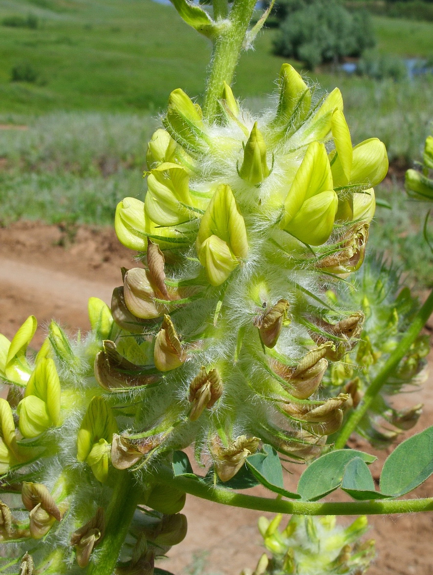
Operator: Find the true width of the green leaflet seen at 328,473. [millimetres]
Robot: I'd say 7 millimetres.
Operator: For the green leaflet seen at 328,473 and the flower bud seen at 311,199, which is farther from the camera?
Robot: I'd go with the green leaflet.
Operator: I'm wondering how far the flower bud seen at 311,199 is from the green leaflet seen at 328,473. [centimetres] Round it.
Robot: Best guess: 6 centimetres.
